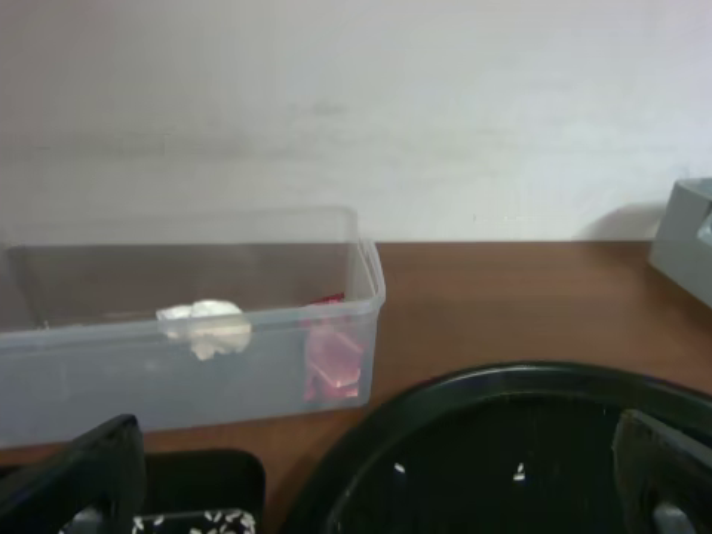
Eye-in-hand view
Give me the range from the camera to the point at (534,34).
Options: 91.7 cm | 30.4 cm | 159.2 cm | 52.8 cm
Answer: 52.8 cm
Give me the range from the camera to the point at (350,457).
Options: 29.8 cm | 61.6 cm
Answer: 29.8 cm
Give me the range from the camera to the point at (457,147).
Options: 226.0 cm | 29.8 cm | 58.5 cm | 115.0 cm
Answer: 58.5 cm
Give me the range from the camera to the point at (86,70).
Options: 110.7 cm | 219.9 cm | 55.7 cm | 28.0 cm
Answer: 55.7 cm
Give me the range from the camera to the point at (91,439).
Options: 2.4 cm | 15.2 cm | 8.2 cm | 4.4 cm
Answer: 8.2 cm
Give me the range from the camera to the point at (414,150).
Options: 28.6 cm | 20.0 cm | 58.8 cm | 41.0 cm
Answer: 58.8 cm
